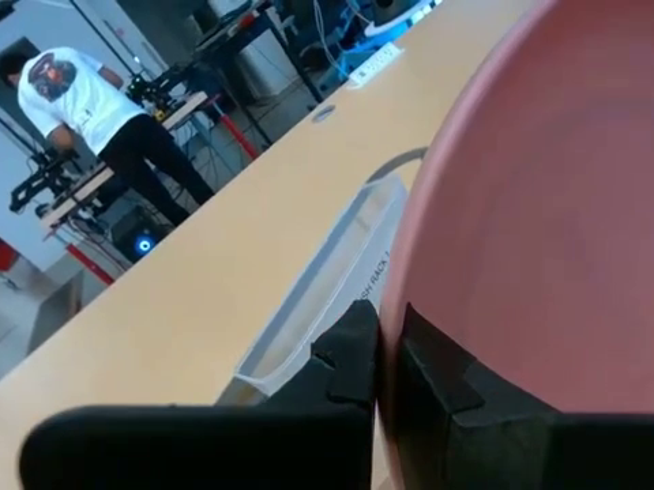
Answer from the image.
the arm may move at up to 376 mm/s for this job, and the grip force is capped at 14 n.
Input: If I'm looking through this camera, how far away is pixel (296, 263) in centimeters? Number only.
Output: 67
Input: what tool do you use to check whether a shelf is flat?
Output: a spirit level
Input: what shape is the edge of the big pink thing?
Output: curved, like a circle
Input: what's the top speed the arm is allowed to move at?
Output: 376 mm/s
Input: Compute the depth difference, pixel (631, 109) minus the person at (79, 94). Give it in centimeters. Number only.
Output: -212
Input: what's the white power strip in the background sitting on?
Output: the power strip is on the light wood-coloured table.
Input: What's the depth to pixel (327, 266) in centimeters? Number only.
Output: 36
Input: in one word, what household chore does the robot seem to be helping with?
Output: dishes
